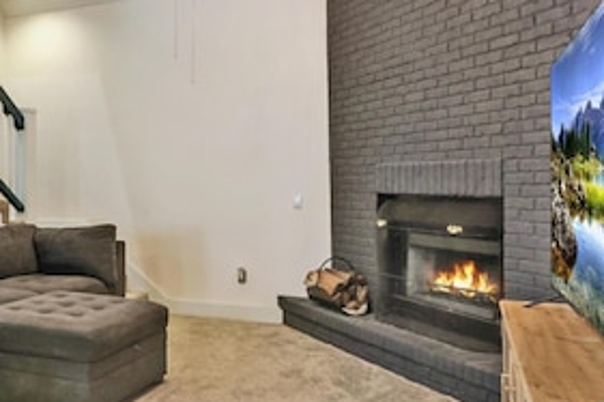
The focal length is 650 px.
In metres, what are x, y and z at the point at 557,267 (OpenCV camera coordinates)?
(0.91, 0.24, 2.59)

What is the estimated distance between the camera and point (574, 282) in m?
2.27

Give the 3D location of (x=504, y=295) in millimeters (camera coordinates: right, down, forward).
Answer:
(1018, 495, 3644)

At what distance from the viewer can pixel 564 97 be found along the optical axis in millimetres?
2408

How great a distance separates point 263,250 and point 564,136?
3.11 meters

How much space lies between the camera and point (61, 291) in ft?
12.3

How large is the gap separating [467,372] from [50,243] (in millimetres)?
2771

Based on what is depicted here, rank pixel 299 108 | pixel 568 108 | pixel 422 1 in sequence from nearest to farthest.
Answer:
pixel 568 108 < pixel 422 1 < pixel 299 108

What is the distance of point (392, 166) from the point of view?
4353mm

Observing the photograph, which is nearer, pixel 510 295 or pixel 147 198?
pixel 510 295

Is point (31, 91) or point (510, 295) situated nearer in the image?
point (510, 295)

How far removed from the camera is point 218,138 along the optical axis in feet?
17.4

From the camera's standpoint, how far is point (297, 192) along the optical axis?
200 inches

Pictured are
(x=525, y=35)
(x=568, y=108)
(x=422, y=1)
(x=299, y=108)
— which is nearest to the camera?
(x=568, y=108)

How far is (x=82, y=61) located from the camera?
18.6ft

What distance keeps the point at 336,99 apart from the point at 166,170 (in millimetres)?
1585

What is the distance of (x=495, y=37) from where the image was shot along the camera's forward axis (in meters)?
3.64

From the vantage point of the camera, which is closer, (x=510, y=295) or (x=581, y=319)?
(x=581, y=319)

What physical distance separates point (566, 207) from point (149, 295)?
3936 mm

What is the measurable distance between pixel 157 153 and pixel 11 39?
1987 mm

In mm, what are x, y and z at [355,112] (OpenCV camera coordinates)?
(343, -620, 4717)

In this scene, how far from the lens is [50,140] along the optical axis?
5783 millimetres

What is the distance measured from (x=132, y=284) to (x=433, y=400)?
304cm
